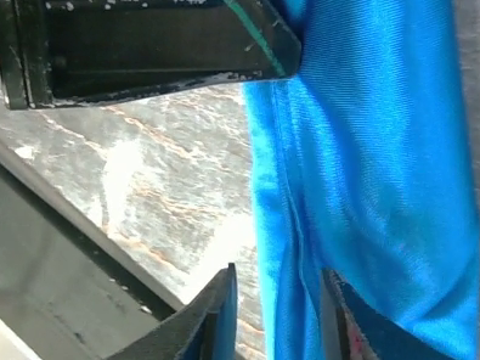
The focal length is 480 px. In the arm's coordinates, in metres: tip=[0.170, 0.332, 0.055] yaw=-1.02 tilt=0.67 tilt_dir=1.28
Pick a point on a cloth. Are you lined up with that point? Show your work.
Cloth: pixel (363, 178)
Spot straight below the gripper: (323, 236)
Gap right in the picture ~ 0.014 m
Gap up in the picture ~ 0.024 m
Picture right, in the arm's axes = (cos(yaw), sin(yaw)) = (cos(-1.02), sin(-1.02)) = (0.523, -0.852)
Picture up, in the arm's axes = (-sin(yaw), cos(yaw)) = (0.852, 0.523)
Move = gap right * picture right + gap up * picture up = 0.014 * (0.523, -0.852) + 0.024 * (0.852, 0.523) = (0.028, 0.001) m
New position = tip + move = (0.170, 0.332) + (0.028, 0.001) = (0.198, 0.333) m
Length of the move = sqrt(0.028**2 + 0.001**2) = 0.028 m
Lined up (within 0.02 m)? 0.028 >= 0.02, so no
